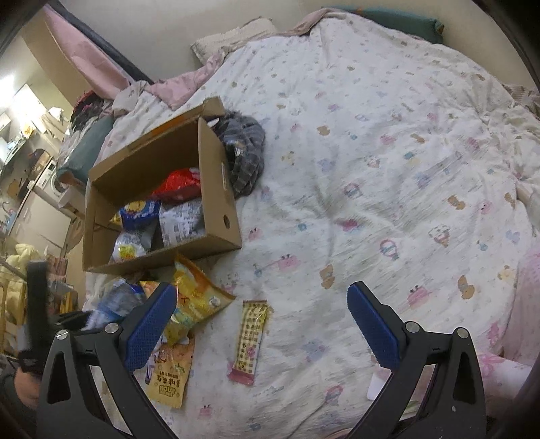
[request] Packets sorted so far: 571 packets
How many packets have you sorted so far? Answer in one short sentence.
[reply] I have sorted 571 packets so far.
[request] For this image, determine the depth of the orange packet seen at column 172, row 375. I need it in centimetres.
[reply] Estimated at 19.4 cm.
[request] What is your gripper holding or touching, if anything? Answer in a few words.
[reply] Nothing at all.
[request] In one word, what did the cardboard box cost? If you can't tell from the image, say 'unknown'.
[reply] Unknown
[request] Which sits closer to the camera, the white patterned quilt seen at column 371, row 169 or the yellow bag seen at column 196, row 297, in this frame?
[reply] The yellow bag is in front.
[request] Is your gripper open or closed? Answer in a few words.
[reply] It is open.
